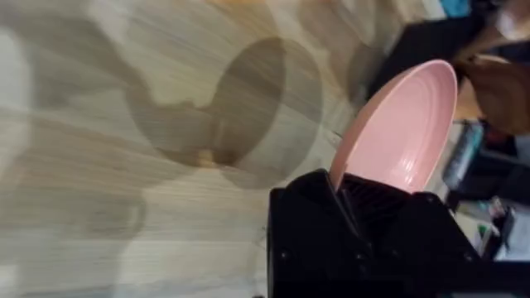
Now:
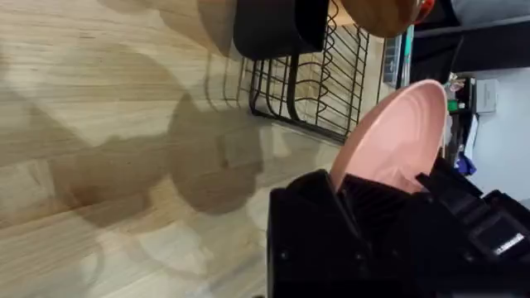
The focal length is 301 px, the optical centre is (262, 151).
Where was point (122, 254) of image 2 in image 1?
[227, 215]
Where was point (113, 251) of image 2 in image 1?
[224, 209]
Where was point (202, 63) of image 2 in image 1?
[333, 98]
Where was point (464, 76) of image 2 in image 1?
[507, 206]
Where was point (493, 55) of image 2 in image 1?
out of view
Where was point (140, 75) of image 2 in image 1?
[297, 89]
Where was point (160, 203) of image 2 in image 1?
[264, 189]
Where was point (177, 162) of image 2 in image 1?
[287, 164]
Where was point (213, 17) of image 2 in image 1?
[353, 69]
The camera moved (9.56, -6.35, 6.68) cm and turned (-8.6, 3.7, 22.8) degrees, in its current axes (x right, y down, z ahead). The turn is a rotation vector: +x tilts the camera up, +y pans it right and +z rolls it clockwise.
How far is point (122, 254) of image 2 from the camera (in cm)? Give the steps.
Match in image 1: (227, 215)
Lens distortion: small
Corrected for the turn = (227, 215) rotated by (8.6, -3.7, -22.8) degrees = (227, 182)
Shift in x = 227 - 122 = 105 px
Pixels from centre = 227 - 262 = -35 px
Depth = (focal length * move right - pixels from centre * move ahead) / shift = (301 * 9.56 - (-35) * 6.68) / 105 = (2877.56 - (-233.8)) / 105 = 3111.36 / 105 = 29.6 cm
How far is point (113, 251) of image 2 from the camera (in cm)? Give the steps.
Match in image 1: (224, 209)
Lens distortion: small
Corrected for the turn = (224, 209) rotated by (8.6, -3.7, -22.8) degrees = (222, 178)
Shift in x = 222 - 113 = 109 px
Pixels from centre = 222 - 262 = -40 px
Depth = (focal length * move right - pixels from centre * move ahead) / shift = (301 * 9.56 - (-40) * 6.68) / 109 = (2877.56 - (-267.2)) / 109 = 3144.76 / 109 = 28.9 cm
